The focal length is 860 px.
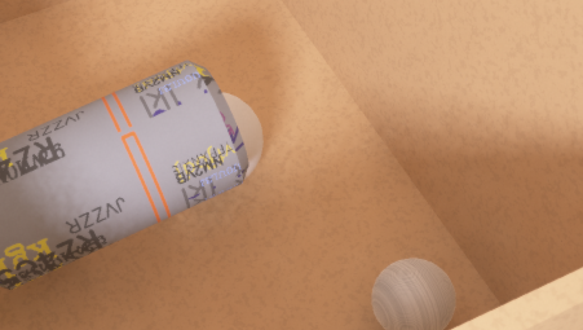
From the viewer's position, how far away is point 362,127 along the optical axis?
0.542 metres

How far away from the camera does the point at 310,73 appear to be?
0.566 meters

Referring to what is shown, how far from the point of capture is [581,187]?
0.379m

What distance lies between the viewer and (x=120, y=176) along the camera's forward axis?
383 mm

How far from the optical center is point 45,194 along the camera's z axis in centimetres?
37.6

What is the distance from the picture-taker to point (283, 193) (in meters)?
0.511

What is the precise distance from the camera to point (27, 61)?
55.7 centimetres

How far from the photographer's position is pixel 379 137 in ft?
1.767
